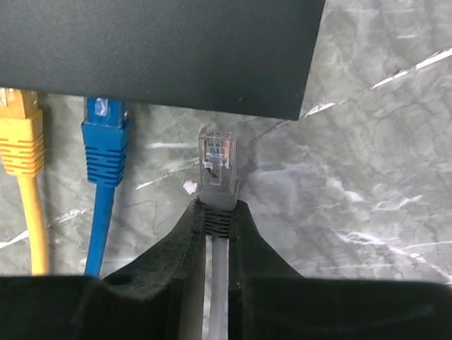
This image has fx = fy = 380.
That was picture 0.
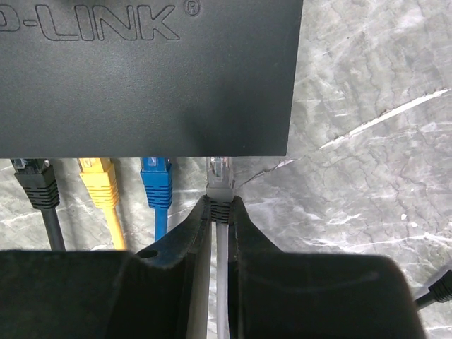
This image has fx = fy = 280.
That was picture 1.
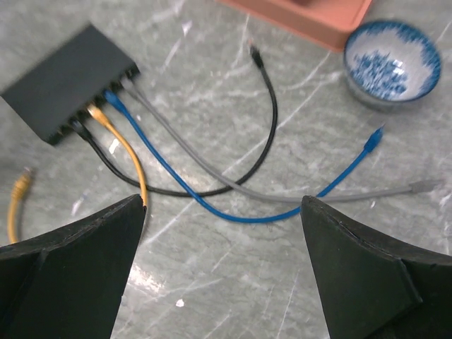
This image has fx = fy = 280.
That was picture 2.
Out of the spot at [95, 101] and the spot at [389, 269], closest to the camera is the spot at [389, 269].
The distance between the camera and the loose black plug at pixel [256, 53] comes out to 39 centimeters.
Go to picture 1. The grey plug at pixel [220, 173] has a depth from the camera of 13 centimeters.
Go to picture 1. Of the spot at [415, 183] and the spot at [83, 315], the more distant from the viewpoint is the spot at [415, 183].
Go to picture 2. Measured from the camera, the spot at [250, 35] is 42 centimeters away.
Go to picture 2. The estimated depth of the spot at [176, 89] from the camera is 40 centimeters.
